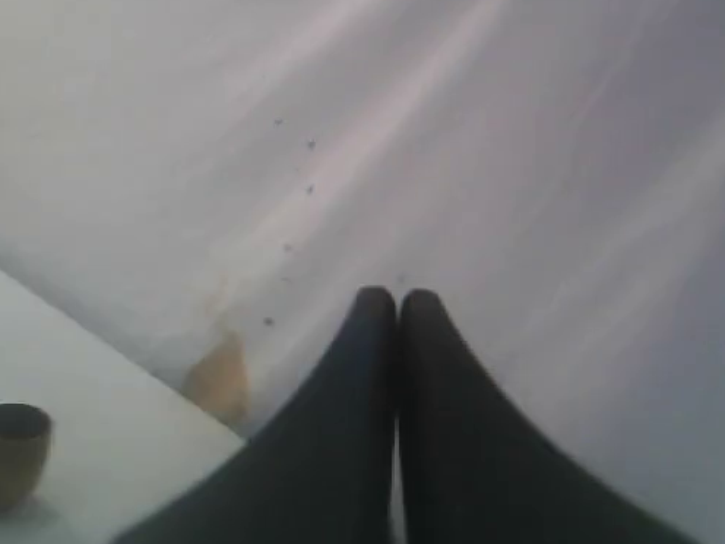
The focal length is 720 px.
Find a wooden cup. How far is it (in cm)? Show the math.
Location: (8, 454)
Edges: (6, 404), (6, 515)
Size in pixels = 515 - 404 = 111 px
Real size ≈ 9.9 cm
Depth = focal length × real size / size in pixels = 720 × 9.9 / 111 = 64.2 cm
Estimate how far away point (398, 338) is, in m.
0.098
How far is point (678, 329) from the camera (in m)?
0.755
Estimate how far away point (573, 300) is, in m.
0.807
